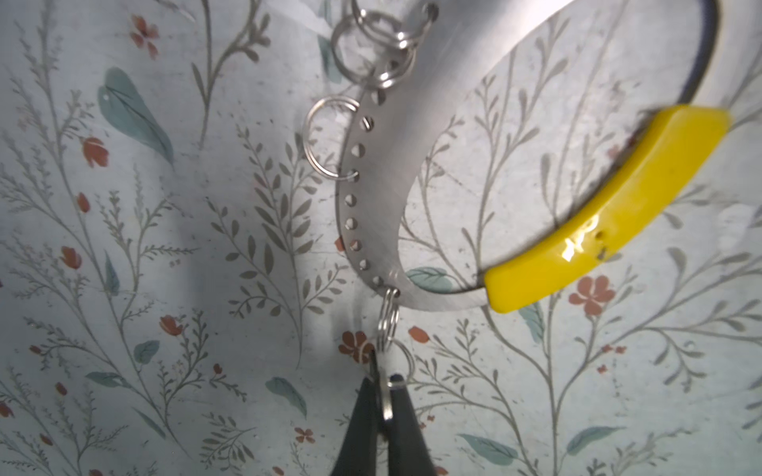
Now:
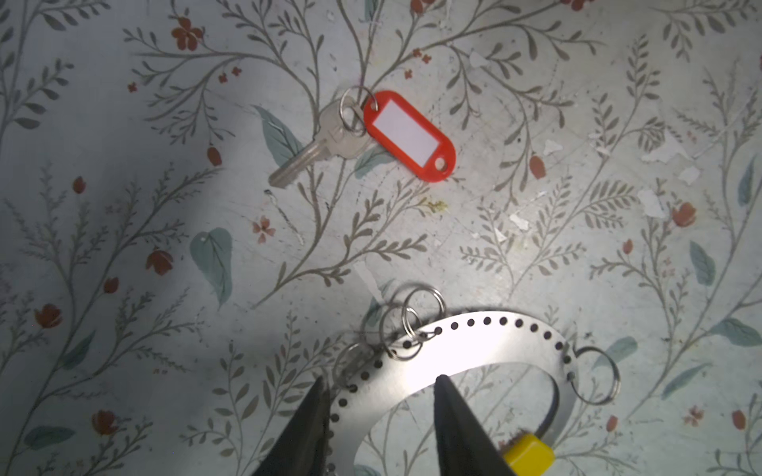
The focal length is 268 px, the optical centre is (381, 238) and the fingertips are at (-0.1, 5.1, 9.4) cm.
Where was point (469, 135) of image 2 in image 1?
out of view
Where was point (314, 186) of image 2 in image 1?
out of view
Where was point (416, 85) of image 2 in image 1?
out of view
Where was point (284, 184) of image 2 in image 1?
out of view
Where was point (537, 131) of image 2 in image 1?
out of view
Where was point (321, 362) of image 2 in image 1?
[306, 170]
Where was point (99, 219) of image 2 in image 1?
[25, 141]
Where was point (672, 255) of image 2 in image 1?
out of view
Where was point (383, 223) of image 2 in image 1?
out of view
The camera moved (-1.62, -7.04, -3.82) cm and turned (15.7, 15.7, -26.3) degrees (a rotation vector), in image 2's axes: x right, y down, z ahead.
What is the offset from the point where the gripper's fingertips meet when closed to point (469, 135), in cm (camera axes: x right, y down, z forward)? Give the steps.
In image 1: out of view, so can't triangulate
Estimated depth ≈ 12.8 cm
Right of the camera ≈ 4.2 cm
Down from the camera ≈ -4.6 cm
Offset = (right, down, depth) − fingertips = (4.2, -4.6, 12.8) − (-0.1, 5.1, 9.4) = (4.3, -9.7, 3.4) cm
Between the fingers? no
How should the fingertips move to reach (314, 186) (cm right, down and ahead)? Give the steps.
In image 1: out of view, so can't triangulate
Estimated depth ≈ 12.6 cm
Right of the camera ≈ -3.1 cm
Down from the camera ≈ -2.3 cm
Offset = (right, down, depth) − fingertips = (-3.1, -2.3, 12.6) − (-0.1, 5.1, 9.4) = (-3.0, -7.4, 3.2) cm
Between the fingers? no
